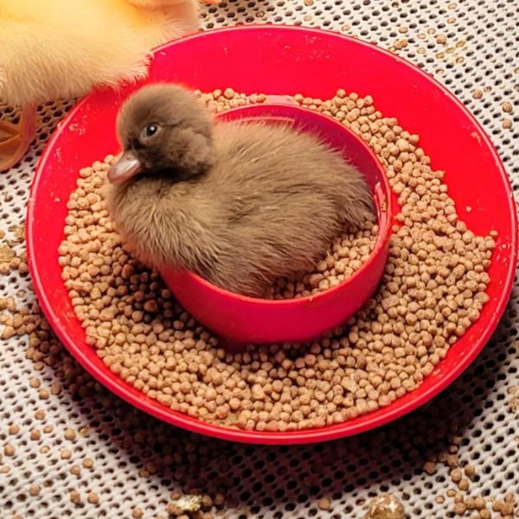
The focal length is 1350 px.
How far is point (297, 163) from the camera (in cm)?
64.7
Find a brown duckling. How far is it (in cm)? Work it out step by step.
Pixel: (227, 193)
Edges: (118, 162), (364, 221)
Apparent size = √((364 − 118)² + (221 − 162)²) = 253 px
Real size ≈ 12.0 cm
Depth = focal length × real size ÷ apparent size = 1350 × 12.0 ÷ 253 = 64.0 cm
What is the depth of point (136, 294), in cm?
68.8
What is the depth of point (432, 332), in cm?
66.6
